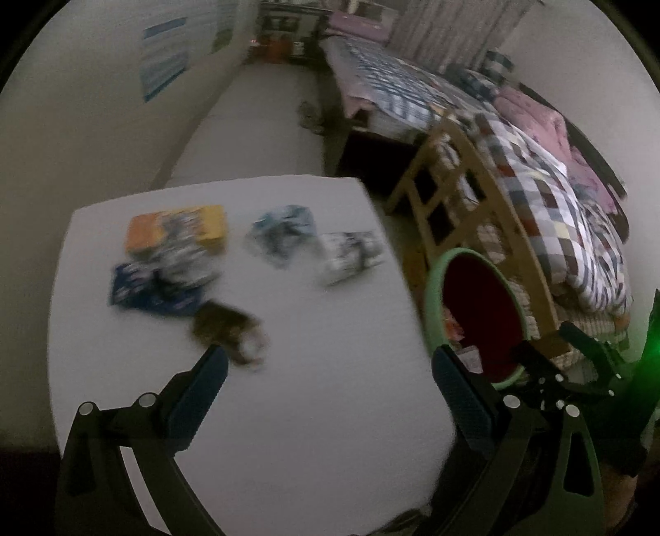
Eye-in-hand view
Q1. So how far away from us is the point at 179,90 in this picture in inches? Tell me briefly.
A1. Maybe 28.3in.

Q2. So how far away from us is the point at 451,179 in this picture in inches? Tell me briefly.
A2. Maybe 25.8in.

Q3. So how far away from us is the point at 128,358 in this picture in inches? Tell me briefly.
A3. Maybe 8.4in.

